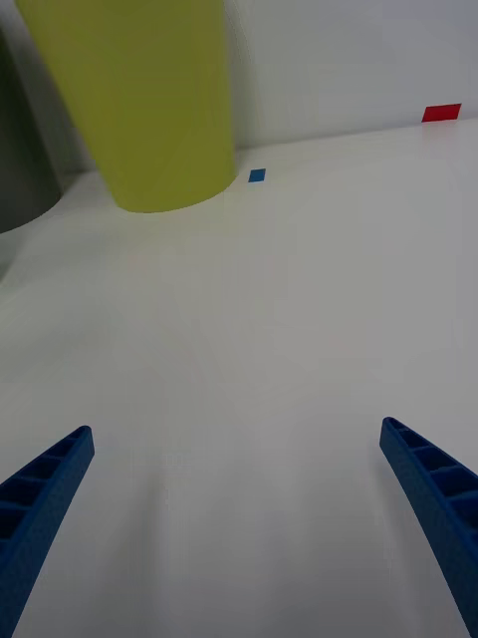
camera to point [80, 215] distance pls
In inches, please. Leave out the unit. 18.4
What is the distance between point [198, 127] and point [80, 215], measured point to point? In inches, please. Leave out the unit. 7.2
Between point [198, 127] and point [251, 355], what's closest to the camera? point [251, 355]
